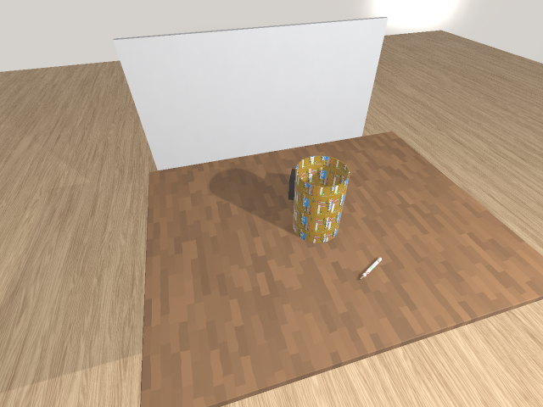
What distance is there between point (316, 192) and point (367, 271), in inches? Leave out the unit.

9

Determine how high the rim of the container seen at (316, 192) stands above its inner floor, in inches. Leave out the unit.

8

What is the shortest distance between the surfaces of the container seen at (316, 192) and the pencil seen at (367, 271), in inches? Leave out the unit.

5

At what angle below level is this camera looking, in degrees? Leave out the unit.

43

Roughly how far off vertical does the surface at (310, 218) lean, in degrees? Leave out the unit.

0

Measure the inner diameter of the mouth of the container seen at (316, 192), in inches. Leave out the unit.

5

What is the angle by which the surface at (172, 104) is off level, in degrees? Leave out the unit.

90

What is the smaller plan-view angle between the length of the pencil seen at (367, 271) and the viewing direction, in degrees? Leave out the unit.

48

